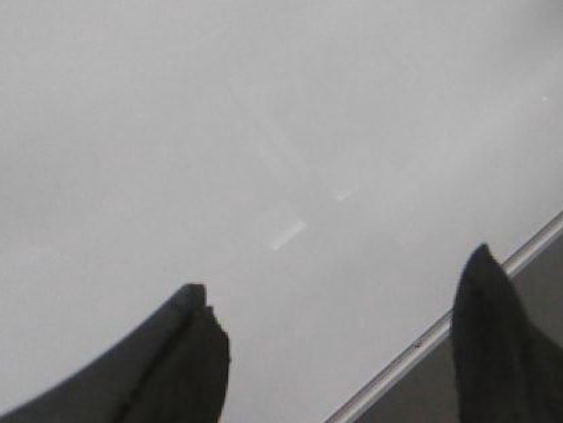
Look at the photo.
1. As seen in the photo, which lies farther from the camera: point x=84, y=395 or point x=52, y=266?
point x=52, y=266
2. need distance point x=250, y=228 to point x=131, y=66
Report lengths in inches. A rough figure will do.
about 4 inches
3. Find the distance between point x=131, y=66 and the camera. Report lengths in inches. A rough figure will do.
about 12 inches
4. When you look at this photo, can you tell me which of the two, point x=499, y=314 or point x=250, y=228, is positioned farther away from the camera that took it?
point x=250, y=228
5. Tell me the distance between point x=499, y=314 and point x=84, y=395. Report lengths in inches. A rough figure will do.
about 2 inches
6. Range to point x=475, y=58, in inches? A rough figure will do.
about 15 inches
